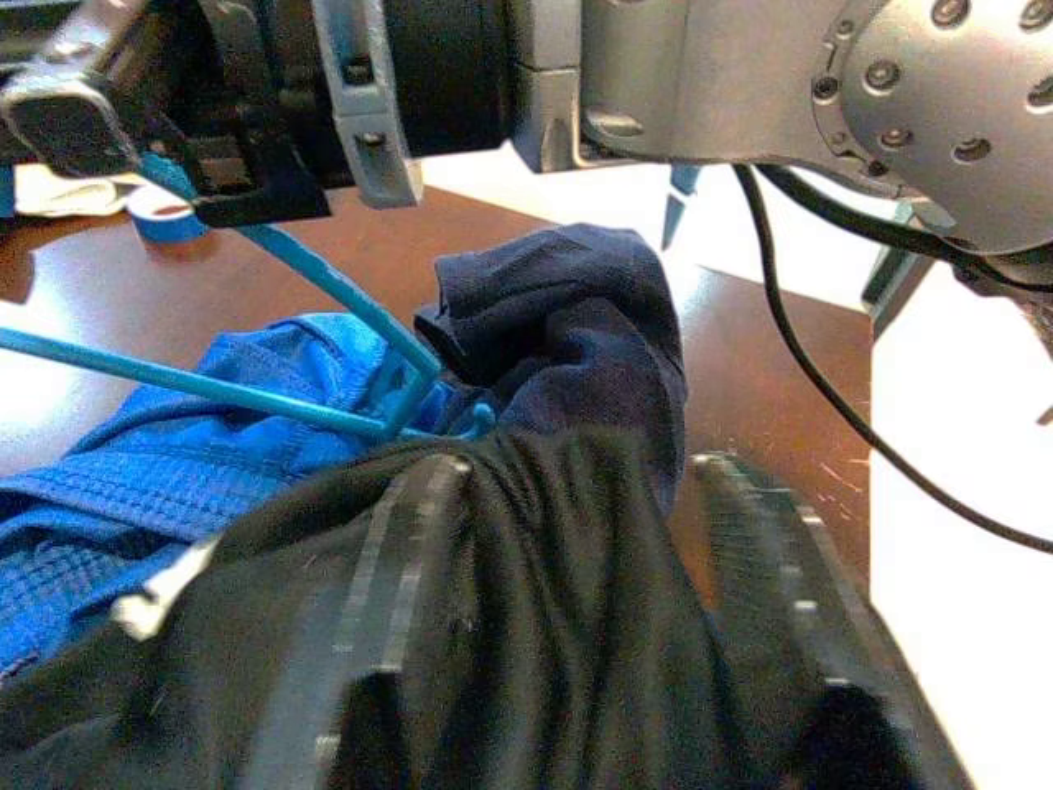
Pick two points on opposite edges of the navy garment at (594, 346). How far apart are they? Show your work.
Actual size ≈ 11.7 cm
Endpoints: (436, 271), (685, 390)
Apparent size = √((685 − 436)² + (390 − 271)²) = 276 px
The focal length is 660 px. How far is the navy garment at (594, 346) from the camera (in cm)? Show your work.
Depth = focal length × actual size ÷ apparent size = 660 × 11.7 ÷ 276 = 28.0 cm
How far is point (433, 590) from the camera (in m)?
0.076
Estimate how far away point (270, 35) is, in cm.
11.3
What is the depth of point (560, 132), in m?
0.138
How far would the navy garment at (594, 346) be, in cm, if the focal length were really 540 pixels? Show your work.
Depth = focal length × actual size ÷ apparent size = 540 × 11.7 ÷ 276 = 22.9 cm
